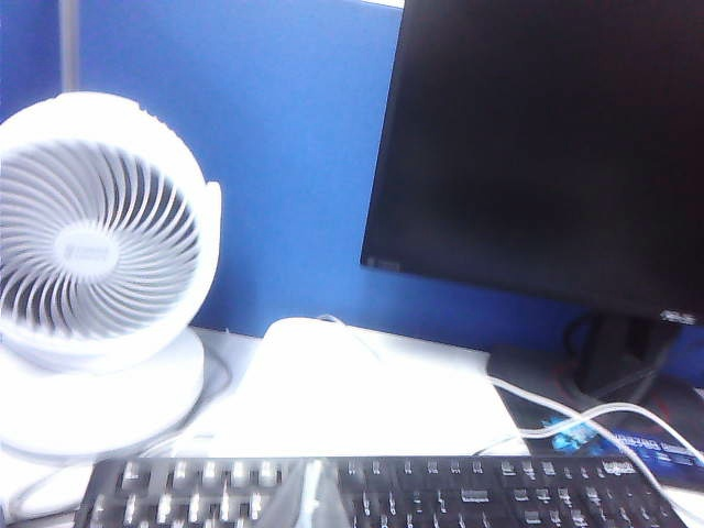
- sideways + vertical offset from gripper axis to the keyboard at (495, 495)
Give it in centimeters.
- Right 10.8 cm; down 25.2 cm.
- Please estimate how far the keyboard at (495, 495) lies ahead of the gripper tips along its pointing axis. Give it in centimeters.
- 18.1 cm.
